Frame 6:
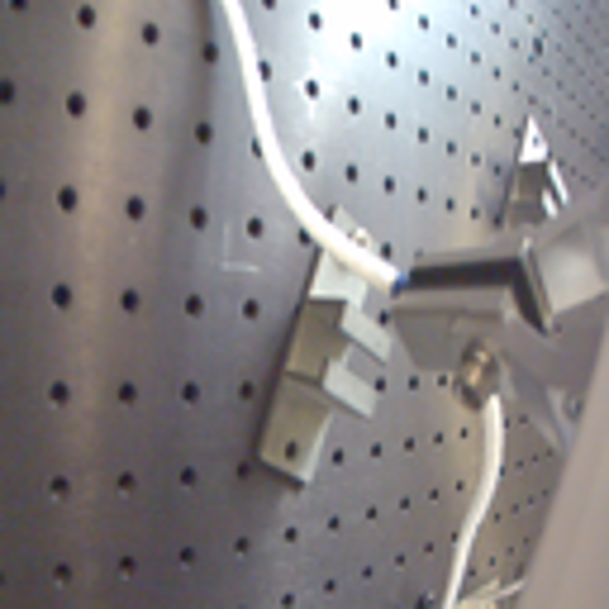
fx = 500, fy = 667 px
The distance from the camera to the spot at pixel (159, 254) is 17.5 centimetres.
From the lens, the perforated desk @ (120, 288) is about 16.7 centimetres away.
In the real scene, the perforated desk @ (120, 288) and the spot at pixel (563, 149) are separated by 35.2 centimetres, point to point.
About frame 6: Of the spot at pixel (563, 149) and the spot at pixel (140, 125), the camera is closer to the spot at pixel (140, 125).
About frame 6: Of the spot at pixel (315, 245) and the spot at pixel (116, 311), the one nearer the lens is the spot at pixel (116, 311).
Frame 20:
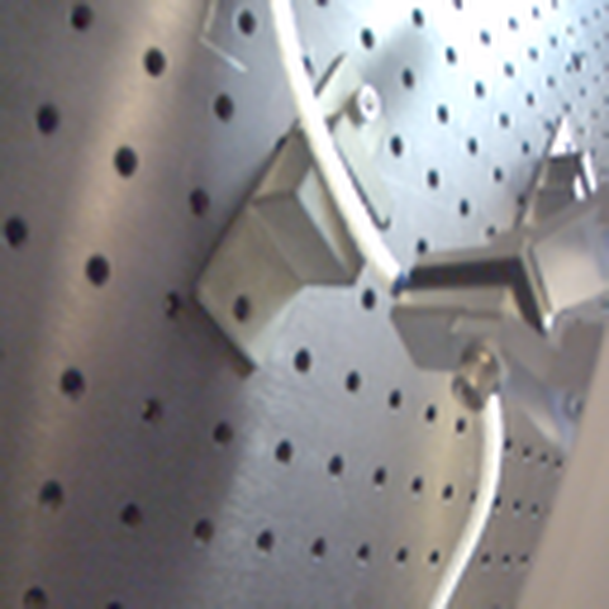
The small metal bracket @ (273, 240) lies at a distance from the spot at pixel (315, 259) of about 1.7 centimetres.
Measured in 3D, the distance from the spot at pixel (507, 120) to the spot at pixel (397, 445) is 14.9 centimetres.
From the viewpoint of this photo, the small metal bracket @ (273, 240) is 16.1 centimetres away.
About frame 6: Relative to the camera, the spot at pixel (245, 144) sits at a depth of 19.4 centimetres.
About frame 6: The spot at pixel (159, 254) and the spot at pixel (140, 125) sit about 3.8 centimetres from each other.
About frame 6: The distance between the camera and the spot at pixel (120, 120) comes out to 16.4 centimetres.
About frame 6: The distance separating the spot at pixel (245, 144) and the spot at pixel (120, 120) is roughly 5.1 centimetres.
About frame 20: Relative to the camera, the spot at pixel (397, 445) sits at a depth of 20.6 centimetres.
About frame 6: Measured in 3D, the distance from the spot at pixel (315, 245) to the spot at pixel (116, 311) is 9.0 centimetres.
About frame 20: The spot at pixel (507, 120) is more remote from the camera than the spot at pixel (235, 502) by 9.5 centimetres.
